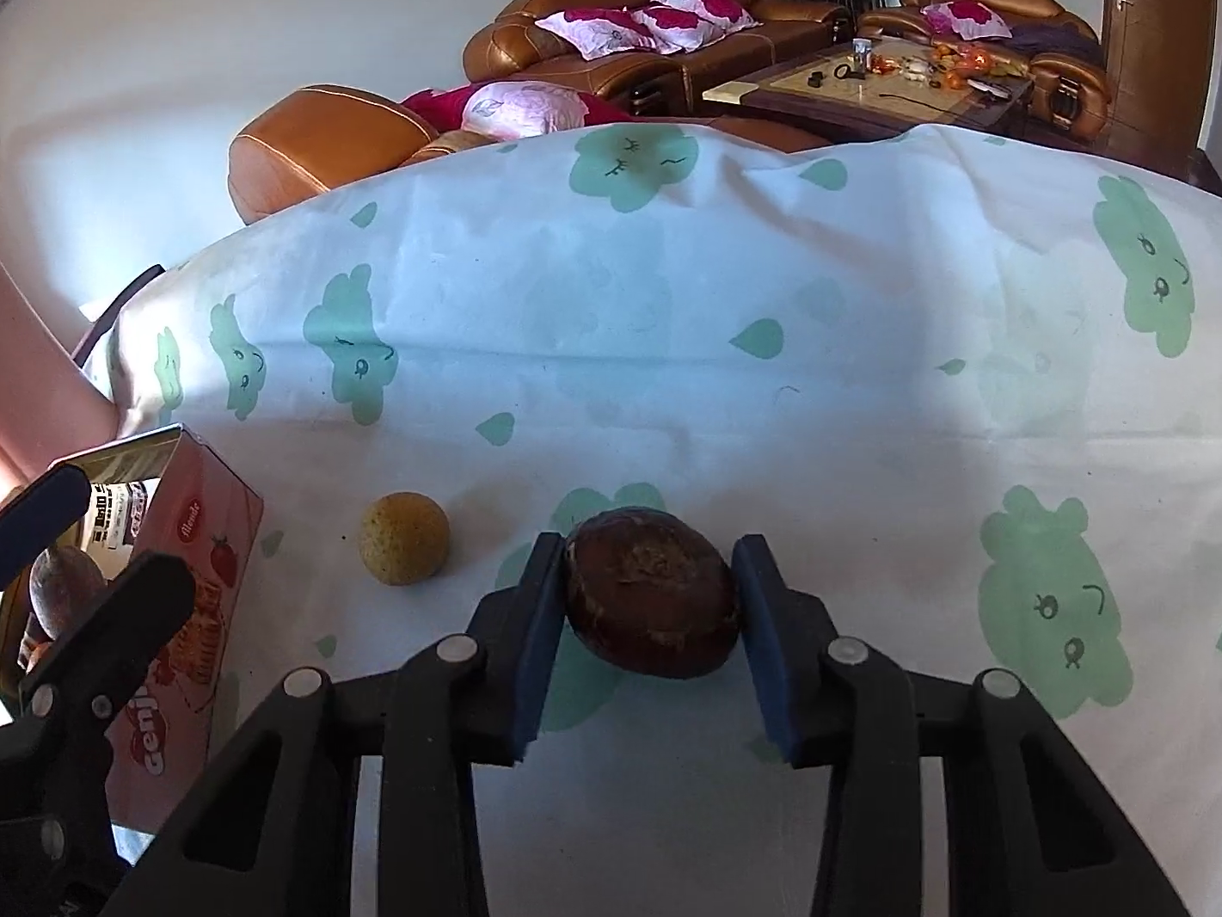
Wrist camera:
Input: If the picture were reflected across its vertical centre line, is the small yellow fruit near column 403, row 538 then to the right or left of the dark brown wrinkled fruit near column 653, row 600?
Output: right
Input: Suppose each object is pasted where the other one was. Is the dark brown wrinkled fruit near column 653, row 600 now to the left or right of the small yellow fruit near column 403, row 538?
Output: left
